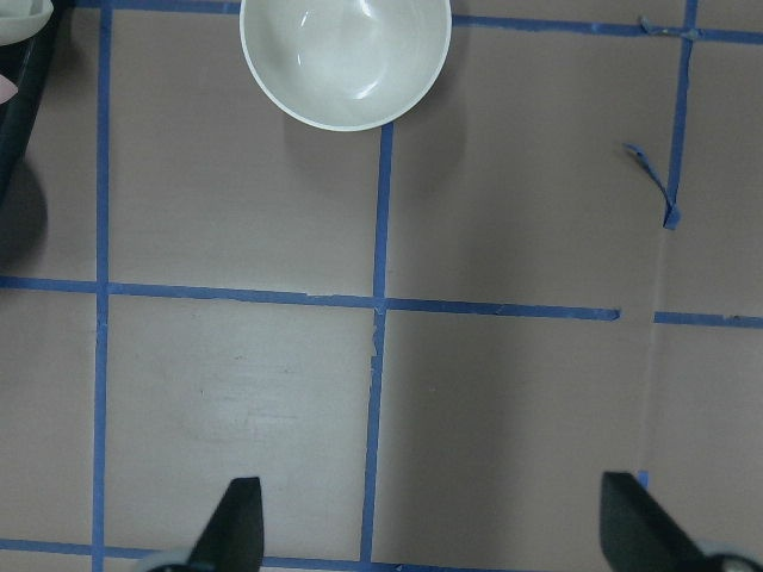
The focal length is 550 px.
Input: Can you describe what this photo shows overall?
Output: The view looks down on a flat grey-brown surface marked with strips of blue tape, some of them broken or peeling. A white bowl sits at the top, and part of a dark container with pale items shows in the upper left corner. Dark gripper fingers come into view along the bottom edge.
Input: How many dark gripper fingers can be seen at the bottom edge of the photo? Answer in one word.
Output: Two
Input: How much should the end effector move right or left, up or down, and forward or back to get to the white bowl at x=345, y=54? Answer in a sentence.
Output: Using the gripper's own axes, the move from the fingertips to the white bowl at x=345, y=54 is 47mm left, 215mm up and 318mm forward.
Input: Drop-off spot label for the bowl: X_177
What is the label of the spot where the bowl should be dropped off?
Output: The bowl should be dropped off at X_177.
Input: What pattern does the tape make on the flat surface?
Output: A grid of blue lines
